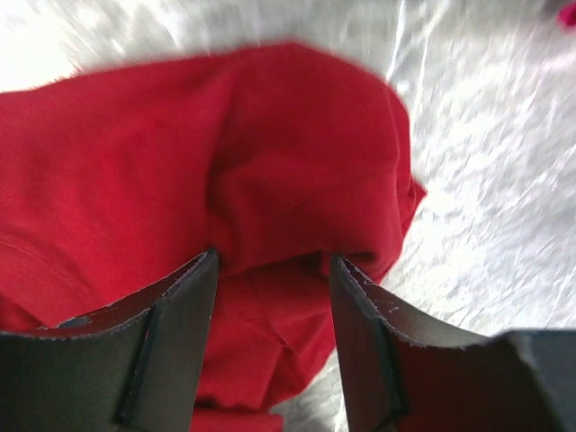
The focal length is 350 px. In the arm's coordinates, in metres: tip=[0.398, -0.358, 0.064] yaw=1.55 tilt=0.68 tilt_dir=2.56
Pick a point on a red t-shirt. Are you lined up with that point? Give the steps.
Red t-shirt: at (265, 155)
Going straight down, the gripper lands at: (266, 252)
Offset right in the image ≈ 0.002 m
Offset up in the image ≈ 0.042 m
Image right, in the arm's axes = (cos(yaw), sin(yaw)) = (cos(1.55), sin(1.55)) = (0.021, 1.000)
Image up, in the arm's axes = (-sin(yaw), cos(yaw)) = (-1.000, 0.021)
Move = offset right × image right + offset up × image up = 0.002 × (0.021, 1.000) + 0.042 × (-1.000, 0.021) = (-0.042, 0.003) m
Goal = tip + move = (0.398, -0.358) + (-0.042, 0.003) = (0.356, -0.355) m
Length of the move = √((-0.042)² + 0.003²) = 0.042 m
Lined up (within 0.02 m)? 0.042 ≥ 0.02, so no
